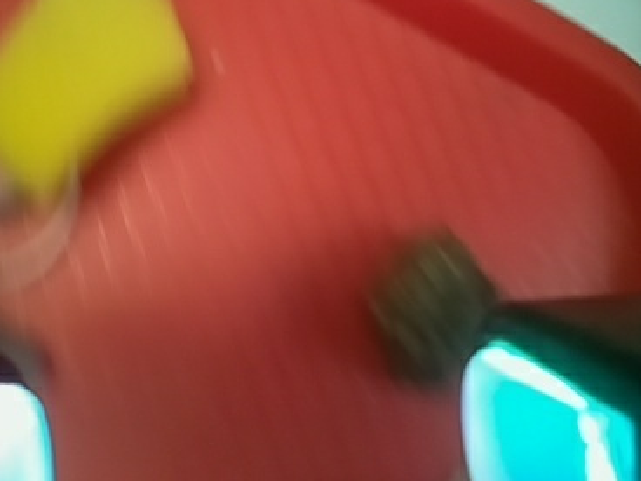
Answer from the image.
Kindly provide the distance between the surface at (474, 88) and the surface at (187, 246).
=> approximately 0.095 m
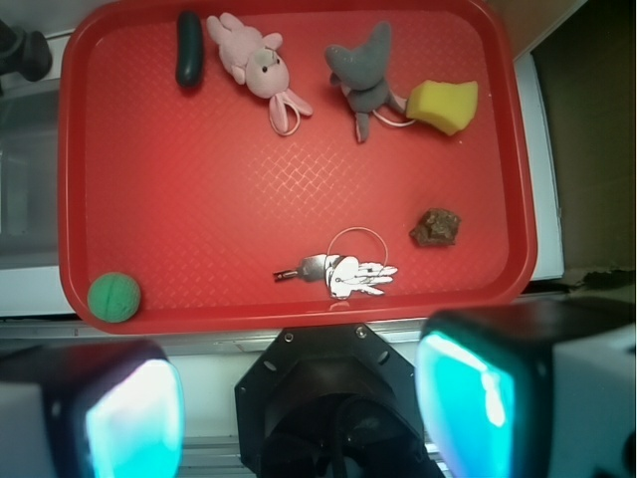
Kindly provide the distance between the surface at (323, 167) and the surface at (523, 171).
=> approximately 0.175 m
